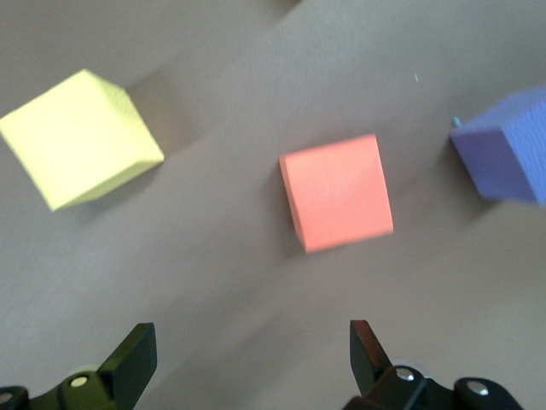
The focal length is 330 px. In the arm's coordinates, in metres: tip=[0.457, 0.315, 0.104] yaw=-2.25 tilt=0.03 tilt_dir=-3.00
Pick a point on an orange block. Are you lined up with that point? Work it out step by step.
Orange block: at (334, 181)
Where the gripper would land: (258, 261)
Error right in the picture ~ 0.050 m
Error up in the picture ~ 0.069 m
Picture right, in the arm's axes = (cos(yaw), sin(yaw)) = (cos(-2.25), sin(-2.25)) = (-0.628, -0.778)
Picture up, in the arm's axes = (-sin(yaw), cos(yaw)) = (0.778, -0.628)
Move = error right * picture right + error up * picture up = 0.050 * (-0.628, -0.778) + 0.069 * (0.778, -0.628) = (0.022, -0.082) m
New position = tip + move = (0.457, 0.315) + (0.022, -0.082) = (0.479, 0.233) m
Distance to move = sqrt(0.022**2 + (-0.082)**2) = 0.085 m
Lined up (within 0.02 m)? 0.085 >= 0.02, so no
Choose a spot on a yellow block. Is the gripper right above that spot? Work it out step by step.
Yellow block: at (80, 138)
Where the gripper would land: (258, 261)
Error right in the picture ~ -0.103 m
Error up in the picture ~ 0.097 m
Picture right, in the arm's axes = (cos(yaw), sin(yaw)) = (cos(-2.25), sin(-2.25)) = (-0.628, -0.778)
Picture up, in the arm's axes = (-sin(yaw), cos(yaw)) = (0.778, -0.628)
Move = error right * picture right + error up * picture up = -0.103 * (-0.628, -0.778) + 0.097 * (0.778, -0.628) = (0.140, 0.019) m
New position = tip + move = (0.457, 0.315) + (0.140, 0.019) = (0.597, 0.334) m
Distance to move = sqrt(0.140**2 + 0.019**2) = 0.141 m
Lined up (within 0.02 m)? 0.141 >= 0.02, so no
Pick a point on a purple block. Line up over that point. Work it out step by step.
Purple block: at (501, 145)
Where the gripper would land: (258, 261)
Error right in the picture ~ 0.165 m
Error up in the picture ~ 0.091 m
Picture right, in the arm's axes = (cos(yaw), sin(yaw)) = (cos(-2.25), sin(-2.25)) = (-0.628, -0.778)
Picture up, in the arm's axes = (-sin(yaw), cos(yaw)) = (0.778, -0.628)
Move = error right * picture right + error up * picture up = 0.165 * (-0.628, -0.778) + 0.091 * (0.778, -0.628) = (-0.033, -0.186) m
New position = tip + move = (0.457, 0.315) + (-0.033, -0.186) = (0.424, 0.129) m
Distance to move = sqrt((-0.033)**2 + (-0.186)**2) = 0.189 m
Lined up before the move (within 0.02 m)? 0.189 >= 0.02, so no
